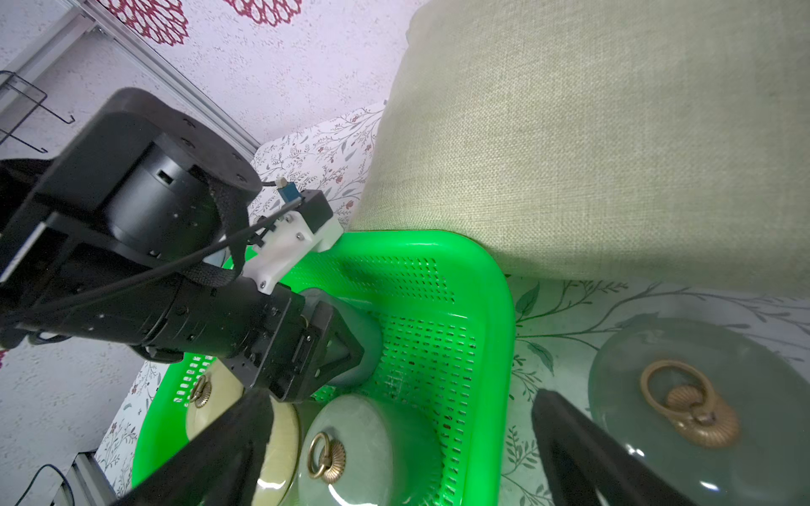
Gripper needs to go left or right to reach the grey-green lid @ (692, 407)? Right
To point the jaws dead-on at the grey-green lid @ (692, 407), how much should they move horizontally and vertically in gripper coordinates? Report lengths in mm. Right by 121 mm, down by 20 mm
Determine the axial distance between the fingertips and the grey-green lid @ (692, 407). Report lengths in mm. 16 mm
